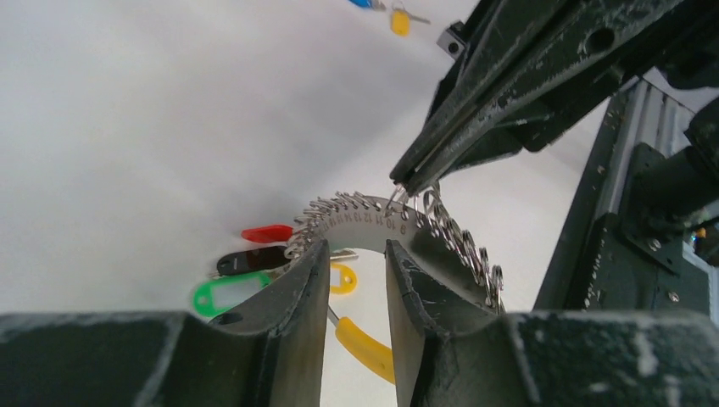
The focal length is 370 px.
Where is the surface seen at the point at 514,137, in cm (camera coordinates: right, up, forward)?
(7.3, 3.3, 17.6)

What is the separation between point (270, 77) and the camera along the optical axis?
35.4 centimetres

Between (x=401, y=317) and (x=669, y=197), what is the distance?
432mm

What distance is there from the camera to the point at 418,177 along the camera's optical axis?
0.14 meters

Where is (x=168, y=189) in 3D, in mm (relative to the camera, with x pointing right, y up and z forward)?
(-138, 12, 259)

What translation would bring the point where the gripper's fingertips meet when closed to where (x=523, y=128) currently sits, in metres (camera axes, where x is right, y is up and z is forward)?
(0.078, 0.054, 0.023)

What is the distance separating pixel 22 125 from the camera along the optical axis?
252 mm

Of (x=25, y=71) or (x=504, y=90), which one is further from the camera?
(x=25, y=71)

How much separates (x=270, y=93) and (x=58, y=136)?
0.17 metres

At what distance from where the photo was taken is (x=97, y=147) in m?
0.26

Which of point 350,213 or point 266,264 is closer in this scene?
point 350,213

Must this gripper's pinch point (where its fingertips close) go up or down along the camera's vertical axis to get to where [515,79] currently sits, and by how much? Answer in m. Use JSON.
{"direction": "up", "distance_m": 0.062}

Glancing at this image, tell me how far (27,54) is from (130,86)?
0.252 feet

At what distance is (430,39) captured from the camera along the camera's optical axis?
48.7 centimetres

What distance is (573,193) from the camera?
1.304 feet

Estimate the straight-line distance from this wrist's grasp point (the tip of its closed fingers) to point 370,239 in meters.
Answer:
0.02

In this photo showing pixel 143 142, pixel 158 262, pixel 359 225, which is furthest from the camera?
pixel 143 142

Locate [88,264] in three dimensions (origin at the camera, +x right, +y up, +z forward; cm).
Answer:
(-16.5, -3.4, 21.7)

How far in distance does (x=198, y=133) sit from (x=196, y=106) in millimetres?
30

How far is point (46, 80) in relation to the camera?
277mm

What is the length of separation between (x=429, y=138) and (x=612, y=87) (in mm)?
84

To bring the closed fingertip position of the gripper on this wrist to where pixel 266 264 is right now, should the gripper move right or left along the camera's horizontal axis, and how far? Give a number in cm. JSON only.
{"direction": "left", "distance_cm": 6.3}

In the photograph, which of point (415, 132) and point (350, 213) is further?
point (415, 132)

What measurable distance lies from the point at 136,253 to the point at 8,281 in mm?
62

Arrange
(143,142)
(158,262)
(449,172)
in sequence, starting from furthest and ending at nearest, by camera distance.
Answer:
(143,142), (158,262), (449,172)

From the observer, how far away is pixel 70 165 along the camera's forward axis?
247 millimetres

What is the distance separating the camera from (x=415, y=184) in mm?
143
